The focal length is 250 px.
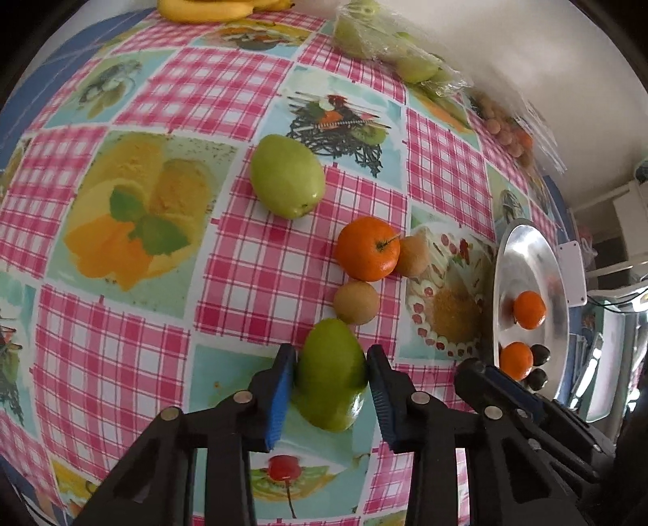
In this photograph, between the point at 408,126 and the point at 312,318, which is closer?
the point at 312,318

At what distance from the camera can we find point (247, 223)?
0.137 m

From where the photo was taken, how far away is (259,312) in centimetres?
13.2

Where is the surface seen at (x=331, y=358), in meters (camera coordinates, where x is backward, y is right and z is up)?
(-0.111, 0.001, -0.034)

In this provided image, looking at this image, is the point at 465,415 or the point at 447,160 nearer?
the point at 465,415

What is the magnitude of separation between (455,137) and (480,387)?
26.9cm

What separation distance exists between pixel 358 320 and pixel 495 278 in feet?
0.388

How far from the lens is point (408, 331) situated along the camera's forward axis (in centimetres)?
16.3

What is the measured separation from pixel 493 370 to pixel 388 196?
0.474 feet

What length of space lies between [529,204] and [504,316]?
0.721 feet

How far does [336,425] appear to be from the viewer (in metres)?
0.107

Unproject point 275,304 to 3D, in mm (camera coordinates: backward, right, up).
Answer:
(-135, -29, -11)

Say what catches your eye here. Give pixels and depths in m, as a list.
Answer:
- green fruit [330,372]: 0.108 m

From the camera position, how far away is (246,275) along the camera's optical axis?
132 mm

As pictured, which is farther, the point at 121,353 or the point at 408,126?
the point at 408,126

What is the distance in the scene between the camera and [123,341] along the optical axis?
10.0cm

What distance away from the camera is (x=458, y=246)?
0.195 m

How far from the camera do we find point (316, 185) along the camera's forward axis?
0.121 meters
